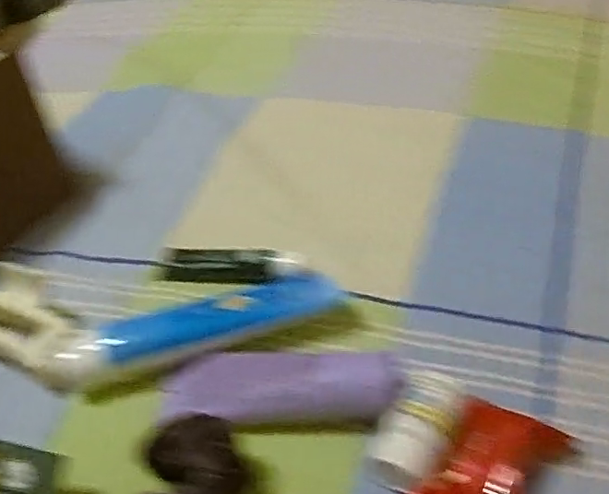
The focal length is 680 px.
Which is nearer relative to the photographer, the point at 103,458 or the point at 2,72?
the point at 103,458

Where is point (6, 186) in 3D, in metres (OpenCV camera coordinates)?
(-0.181, -0.044, 0.402)

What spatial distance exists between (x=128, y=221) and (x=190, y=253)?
0.06 m

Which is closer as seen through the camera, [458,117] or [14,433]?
[14,433]

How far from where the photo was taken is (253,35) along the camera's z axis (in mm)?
568

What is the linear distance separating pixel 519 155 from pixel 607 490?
0.23 meters

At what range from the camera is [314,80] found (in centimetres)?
50.3

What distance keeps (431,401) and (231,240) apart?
16.5cm

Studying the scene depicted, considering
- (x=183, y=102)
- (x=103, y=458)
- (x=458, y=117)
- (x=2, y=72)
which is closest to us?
(x=103, y=458)

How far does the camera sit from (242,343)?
0.34m

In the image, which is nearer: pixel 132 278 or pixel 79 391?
pixel 79 391

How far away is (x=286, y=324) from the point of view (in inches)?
13.63

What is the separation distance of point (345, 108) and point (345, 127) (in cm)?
2.3

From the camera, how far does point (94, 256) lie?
40.0 centimetres

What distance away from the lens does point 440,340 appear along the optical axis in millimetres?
329

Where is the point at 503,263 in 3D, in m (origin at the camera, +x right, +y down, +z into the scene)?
(0.105, 0.006, 0.360)

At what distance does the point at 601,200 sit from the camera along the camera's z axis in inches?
15.31

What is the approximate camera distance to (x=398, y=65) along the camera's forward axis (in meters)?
0.51

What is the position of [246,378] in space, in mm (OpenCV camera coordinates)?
(-26, 59, 309)

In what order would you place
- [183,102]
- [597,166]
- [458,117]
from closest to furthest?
[597,166]
[458,117]
[183,102]

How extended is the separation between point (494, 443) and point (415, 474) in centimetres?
3.4

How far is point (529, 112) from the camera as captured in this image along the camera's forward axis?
17.84 inches

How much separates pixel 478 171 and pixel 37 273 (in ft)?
0.89
